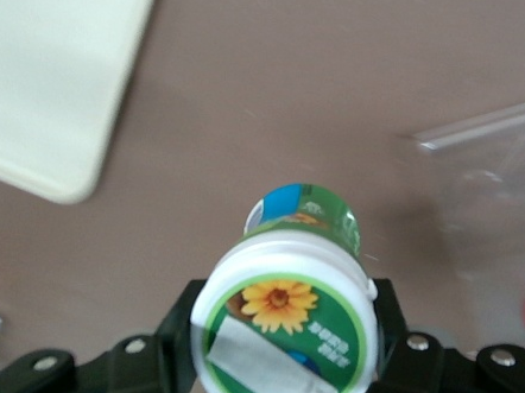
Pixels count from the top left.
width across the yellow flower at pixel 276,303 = 1.8 centimetres
